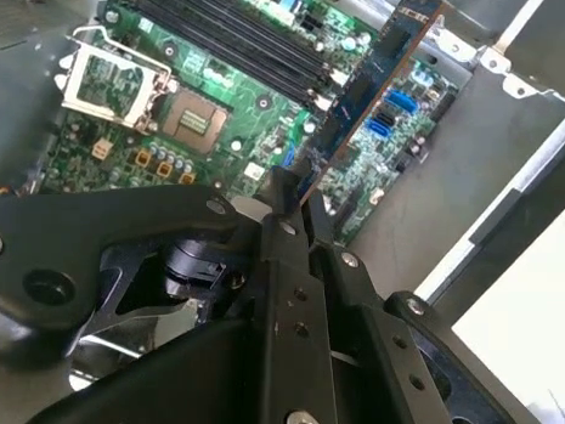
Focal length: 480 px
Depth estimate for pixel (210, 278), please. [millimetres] approximately 110 millimetres
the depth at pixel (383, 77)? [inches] approximately 5.3 inches
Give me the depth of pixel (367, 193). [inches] approximately 15.3 inches
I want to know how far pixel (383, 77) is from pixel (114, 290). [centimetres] approximately 9.0 centimetres
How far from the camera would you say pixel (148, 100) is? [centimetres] approximately 34.5 centimetres
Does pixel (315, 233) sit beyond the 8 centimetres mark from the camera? yes
